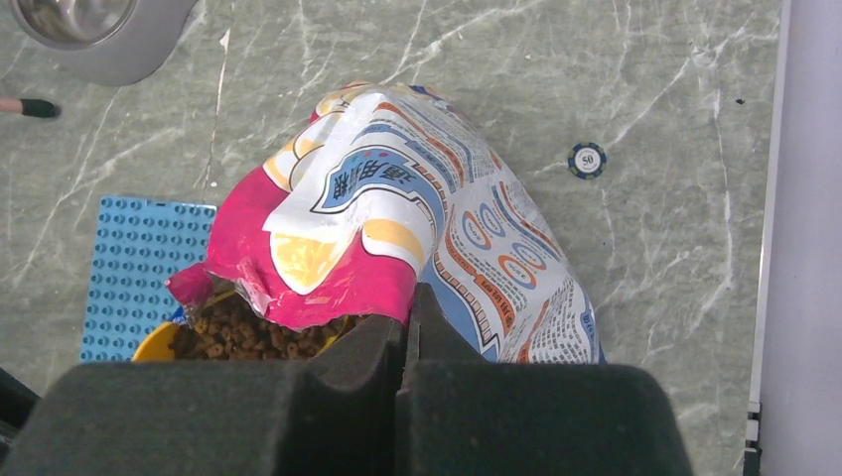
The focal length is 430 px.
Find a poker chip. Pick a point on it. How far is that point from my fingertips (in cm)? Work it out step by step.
Where the fingertips would meet: at (412, 290), depth ≈ 14.9 cm
Poker chip: at (586, 159), depth ≈ 45.8 cm
Ahead = object depth − fingertip depth = 45.8 − 14.9 = 30.9 cm
Right of the fingertips ≈ 17.4 cm
Down from the fingertips ≈ -10.1 cm
Distance = √(ahead² + right² + down²) = √(30.9² + 17.4² + (-10.1)²) = 36.9 cm
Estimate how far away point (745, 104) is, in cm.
45.7
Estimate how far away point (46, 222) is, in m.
0.472
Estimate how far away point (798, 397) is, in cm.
43.4
